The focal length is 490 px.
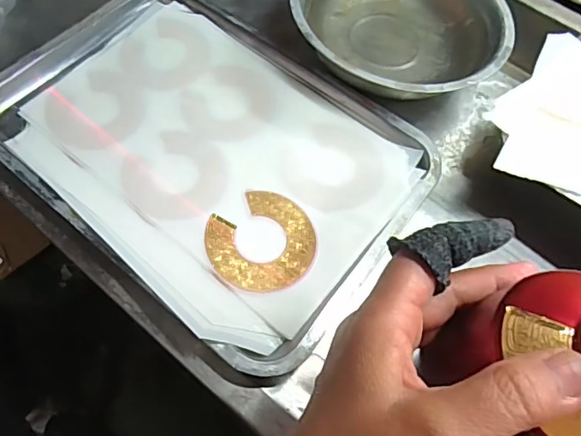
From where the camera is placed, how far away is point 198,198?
390mm

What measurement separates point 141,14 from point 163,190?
20.3 centimetres

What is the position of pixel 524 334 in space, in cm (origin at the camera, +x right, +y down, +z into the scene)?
(8.8, 4.4, 20.2)

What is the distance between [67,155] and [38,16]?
17.3 centimetres

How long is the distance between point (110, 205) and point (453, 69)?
343mm

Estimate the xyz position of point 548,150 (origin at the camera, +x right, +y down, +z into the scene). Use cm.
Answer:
(19.6, -5.3, 40.4)

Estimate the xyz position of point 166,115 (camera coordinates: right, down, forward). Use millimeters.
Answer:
(-109, -90, 418)

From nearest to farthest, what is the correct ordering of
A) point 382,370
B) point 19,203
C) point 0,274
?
point 382,370 → point 19,203 → point 0,274

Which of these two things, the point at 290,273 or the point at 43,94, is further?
the point at 43,94

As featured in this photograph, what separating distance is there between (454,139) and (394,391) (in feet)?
1.080

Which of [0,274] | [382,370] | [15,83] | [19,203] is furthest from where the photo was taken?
[0,274]

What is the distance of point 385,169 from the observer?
1.384 ft

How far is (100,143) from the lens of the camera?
0.398 metres

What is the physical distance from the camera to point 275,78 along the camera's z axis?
17.64 inches

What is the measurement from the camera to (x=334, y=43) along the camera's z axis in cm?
47.8

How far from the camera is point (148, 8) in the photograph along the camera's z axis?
47.0 centimetres

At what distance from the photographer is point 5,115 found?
39.6 centimetres

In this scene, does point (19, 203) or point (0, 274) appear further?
point (0, 274)

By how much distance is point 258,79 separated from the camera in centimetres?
44.7

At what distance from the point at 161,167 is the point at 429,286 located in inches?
9.91

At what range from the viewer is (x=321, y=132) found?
17.11 inches

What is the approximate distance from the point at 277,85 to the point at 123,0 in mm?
177
